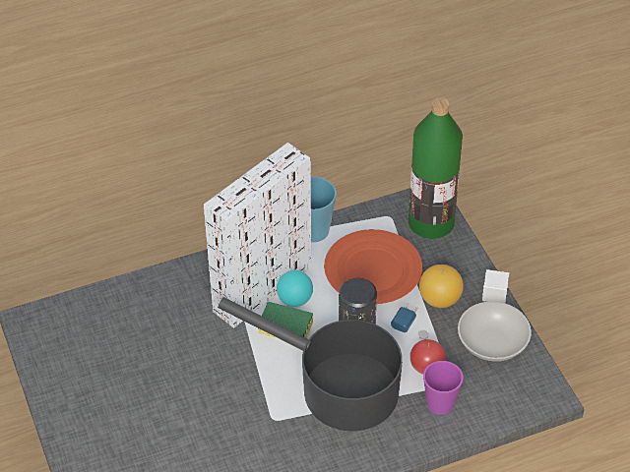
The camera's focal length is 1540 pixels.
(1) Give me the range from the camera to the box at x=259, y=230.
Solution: Approximately 2.66m.
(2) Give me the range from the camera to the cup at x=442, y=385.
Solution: Approximately 2.66m.
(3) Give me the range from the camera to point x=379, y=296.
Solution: Approximately 2.81m.
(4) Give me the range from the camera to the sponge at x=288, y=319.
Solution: Approximately 2.75m.
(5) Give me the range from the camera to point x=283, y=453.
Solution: Approximately 2.60m.
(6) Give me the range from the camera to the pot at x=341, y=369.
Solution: Approximately 2.71m.
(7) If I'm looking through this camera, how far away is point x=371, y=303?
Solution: Approximately 2.66m.
